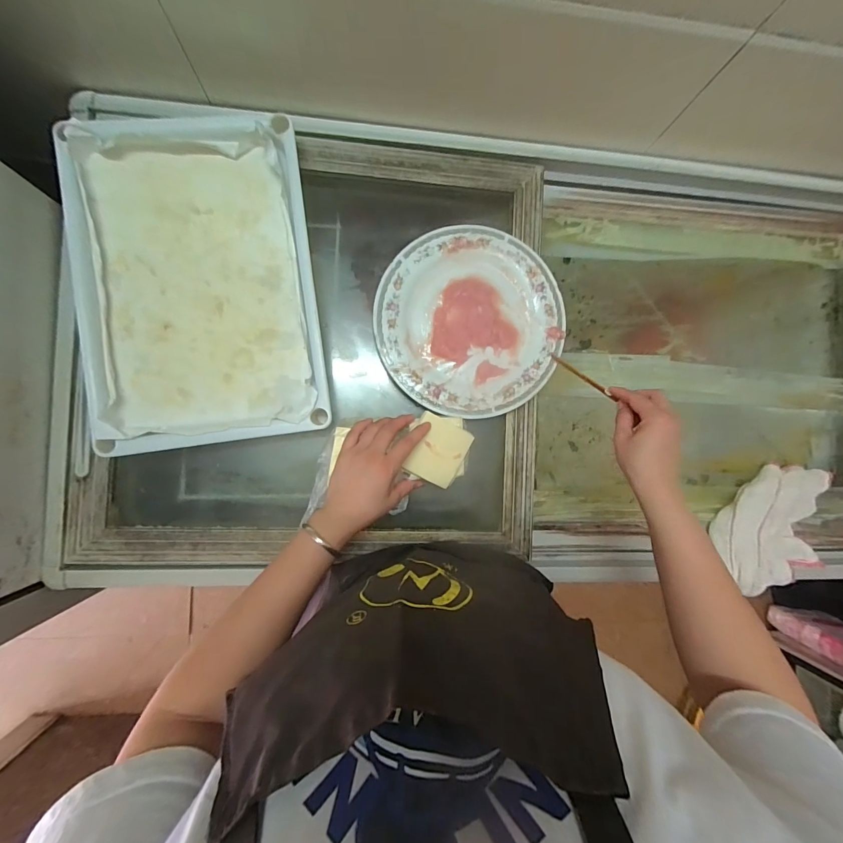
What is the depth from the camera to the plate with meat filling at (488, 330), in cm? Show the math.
Opposite edges: (372, 322), (566, 322)
Actual size across the view ≈ 25.7 cm
Size in the image = 566 − 372 = 194 px
Focal length ≈ 380 px
Depth = focal length × actual size / size in the image = 380 × 25.7 / 194 = 50.3 cm
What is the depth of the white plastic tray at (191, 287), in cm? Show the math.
Opposite edges: (170, 118), (213, 443)
Actual size across the view ≈ 38.9 cm
Size in the image = √((213 − 170)² + (443 − 118)²) = 328 px
Depth = focal length × actual size / size in the image = 380 × 38.9 / 328 = 45.1 cm
